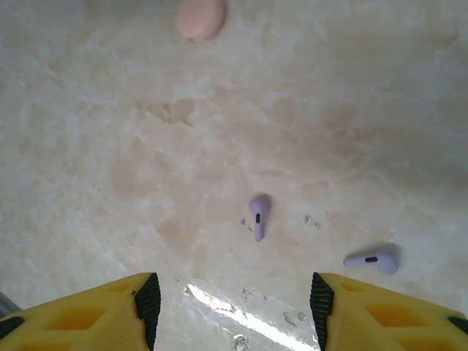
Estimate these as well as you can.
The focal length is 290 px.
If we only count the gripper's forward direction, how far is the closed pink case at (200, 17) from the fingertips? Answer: 22.6 cm
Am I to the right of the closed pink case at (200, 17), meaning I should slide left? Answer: yes
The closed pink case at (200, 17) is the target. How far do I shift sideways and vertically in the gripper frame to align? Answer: 3.0 cm left and 9.1 cm up
